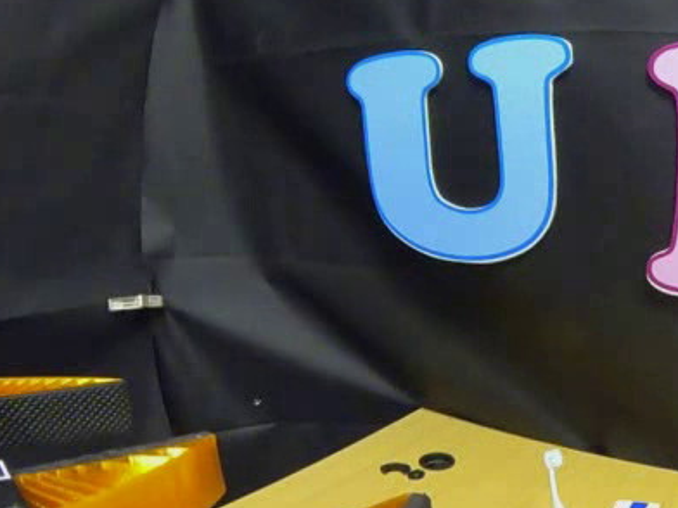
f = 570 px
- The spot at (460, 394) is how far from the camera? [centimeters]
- 87 cm.
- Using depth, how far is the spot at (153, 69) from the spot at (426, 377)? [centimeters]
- 81 cm.
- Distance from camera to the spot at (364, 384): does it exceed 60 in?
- Nope.
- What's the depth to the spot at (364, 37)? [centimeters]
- 72 cm.
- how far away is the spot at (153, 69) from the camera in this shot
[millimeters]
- 988 mm.
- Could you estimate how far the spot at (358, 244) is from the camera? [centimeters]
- 86 cm.
